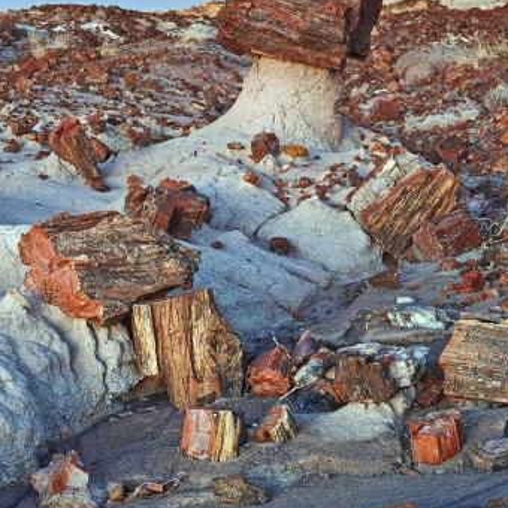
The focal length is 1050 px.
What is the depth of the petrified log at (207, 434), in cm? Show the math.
Edges: (181, 433), (241, 433)
Actual size ≈ 30.5 cm
Apparent size = 241 - 181 = 60 px
Depth = focal length · actual size / apparent size = 1050 · 30.5 / 60 = 533.8 cm
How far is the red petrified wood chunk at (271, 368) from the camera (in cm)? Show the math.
Edges: (271, 346), (271, 398)
Actual size ≈ 30.8 cm
Apparent size = 398 - 346 = 52 px
Depth = focal length · actual size / apparent size = 1050 · 30.8 / 52 = 621.9 cm
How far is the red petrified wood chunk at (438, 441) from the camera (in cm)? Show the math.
Edges: (408, 437), (463, 437)
Actual size ≈ 26.8 cm
Apparent size = 463 - 408 = 55 px
Depth = focal length · actual size / apparent size = 1050 · 26.8 / 55 = 511.6 cm
